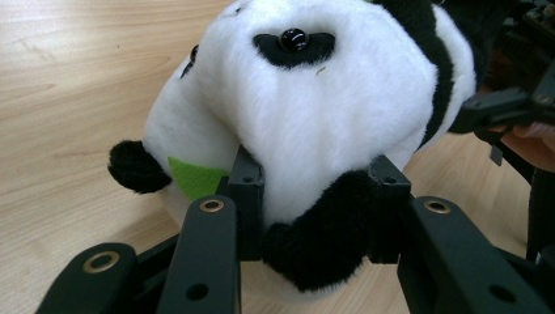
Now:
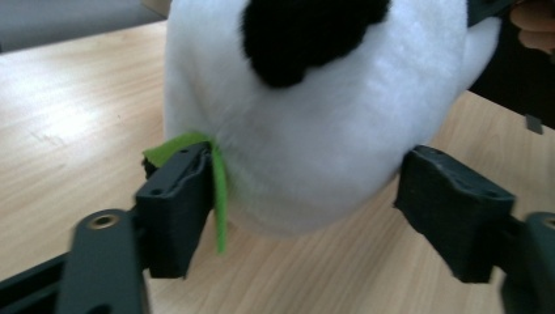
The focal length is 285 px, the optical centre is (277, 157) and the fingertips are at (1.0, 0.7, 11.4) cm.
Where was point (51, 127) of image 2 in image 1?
[42, 38]
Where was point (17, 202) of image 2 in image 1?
[1, 113]
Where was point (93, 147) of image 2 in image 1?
[87, 73]
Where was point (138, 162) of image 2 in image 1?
[132, 102]
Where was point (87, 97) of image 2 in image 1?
[85, 14]
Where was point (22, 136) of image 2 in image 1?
[9, 41]
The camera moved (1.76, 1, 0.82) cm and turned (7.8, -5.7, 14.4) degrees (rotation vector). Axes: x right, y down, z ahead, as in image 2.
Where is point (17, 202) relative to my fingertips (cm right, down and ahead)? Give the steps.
Same point in image 1: (1, 113)
Lens distortion: small
With the camera's turn undone = (1, 113) rotated by (-7.8, 5.7, -14.4) degrees = (53, 215)
Parallax in x = 53 − 17 = 36 px
Pixels from centre = 53 − 277 = -224 px
Depth = (focal length × move right − pixels from centre × move ahead) / parallax = (285 × 1.76 − (-224) × 0.82) / 36 = (501.6 − (-183.68)) / 36 = 685.28 / 36 = 19.0 cm
Right of the camera ≈ -17.5 cm
Down from the camera ≈ 3.0 cm
Offset = (right, down, depth) − fingertips = (-17.5, 3.0, 19.0) − (1.0, 0.7, 11.4) = (-18.5, 2.3, 7.6) cm
If I closed now, would that point be between the fingertips? no
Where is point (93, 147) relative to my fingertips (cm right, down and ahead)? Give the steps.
Same point in image 1: (87, 73)
Lens distortion: small
With the camera's turn undone = (87, 73) rotated by (-7.8, 5.7, -14.4) degrees = (120, 159)
Parallax in x = 120 − 93 = 27 px
Pixels from centre = 120 − 277 = -157 px
Depth = (focal length × move right − pixels from centre × move ahead) / parallax = (285 × 1.76 − (-157) × 0.82) / 27 = (501.6 − (-128.74)) / 27 = 630.34 / 27 = 23.3 cm
Right of the camera ≈ -15.2 cm
Down from the camera ≈ -0.8 cm
Offset = (right, down, depth) − fingertips = (-15.2, -0.8, 23.3) − (1.0, 0.7, 11.4) = (-16.2, -1.5, 11.9) cm
If I closed now, would that point be between the fingertips? no
